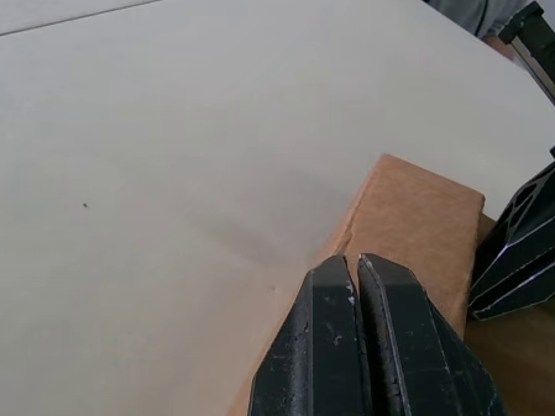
**Let me know the depth of pixel column 544, row 363.**
12.5 centimeters.

**How far apart are pixel column 544, row 363 and pixel column 370, row 198 in real space, point to point?**
6.5 centimeters.

**Distance of pixel column 389, row 386 from the lens?**
5.9 centimeters.

